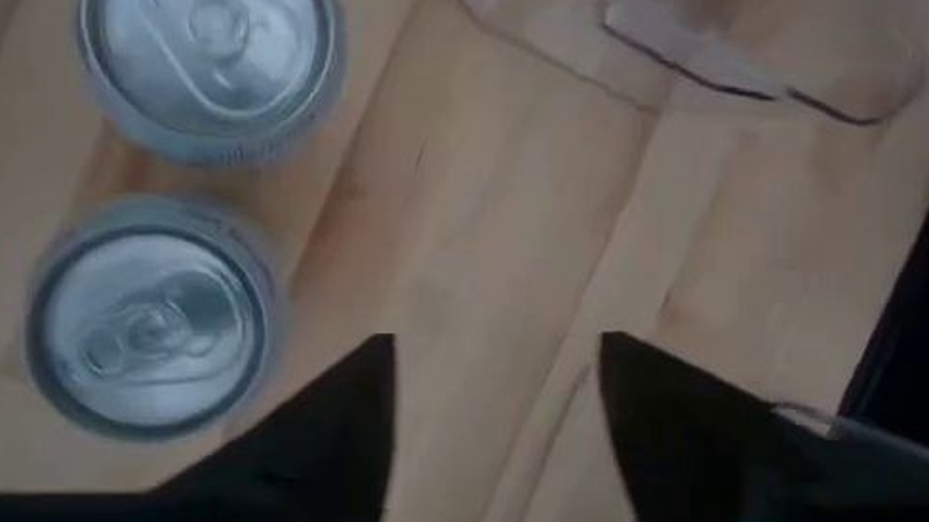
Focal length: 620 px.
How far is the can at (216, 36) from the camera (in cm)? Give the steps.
True span ≈ 5.9 cm
Edges: (79, 36), (343, 36)
Span in the image = 343 − 79 = 264 px
Distance = focal length × true span ÷ span in the image = 620 × 5.9 ÷ 264 = 13.9 cm
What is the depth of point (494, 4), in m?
0.282
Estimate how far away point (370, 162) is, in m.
0.276
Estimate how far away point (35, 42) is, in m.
0.233
